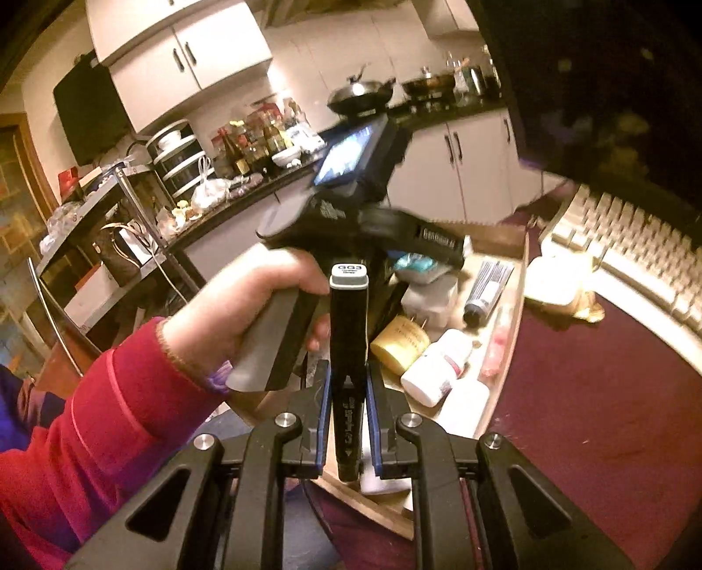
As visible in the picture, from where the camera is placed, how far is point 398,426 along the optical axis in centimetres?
7.9

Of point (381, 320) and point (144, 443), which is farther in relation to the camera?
point (381, 320)

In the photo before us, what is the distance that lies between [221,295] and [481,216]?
4.577ft

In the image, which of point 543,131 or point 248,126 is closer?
point 543,131

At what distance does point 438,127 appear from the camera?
915 mm

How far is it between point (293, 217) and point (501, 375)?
16.6 centimetres

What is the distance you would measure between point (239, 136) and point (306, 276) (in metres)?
1.021

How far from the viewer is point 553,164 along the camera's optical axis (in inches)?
10.77

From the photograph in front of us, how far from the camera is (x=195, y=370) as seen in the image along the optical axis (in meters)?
0.158

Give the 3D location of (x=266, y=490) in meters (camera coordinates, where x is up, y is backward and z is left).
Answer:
(-0.047, -0.052, 0.020)

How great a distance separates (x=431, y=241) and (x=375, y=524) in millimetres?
199

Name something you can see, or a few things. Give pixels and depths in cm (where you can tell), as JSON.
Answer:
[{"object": "black marker", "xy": [348, 333], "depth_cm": 10.0}, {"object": "maroon tablecloth", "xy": [592, 395]}, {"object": "yellow roll", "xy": [399, 342], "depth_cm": 20.0}, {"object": "tissue pack", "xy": [415, 263], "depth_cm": 25.7}, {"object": "grey tube", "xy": [487, 285], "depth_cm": 23.9}]

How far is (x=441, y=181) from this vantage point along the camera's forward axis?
105.2 cm

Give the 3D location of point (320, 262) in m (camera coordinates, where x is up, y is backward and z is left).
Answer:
(0.022, -0.167, 0.017)

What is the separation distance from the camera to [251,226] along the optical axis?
0.885m

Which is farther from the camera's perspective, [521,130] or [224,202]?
[224,202]

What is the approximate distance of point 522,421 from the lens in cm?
15.7

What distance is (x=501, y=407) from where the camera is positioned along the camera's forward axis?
6.78 inches
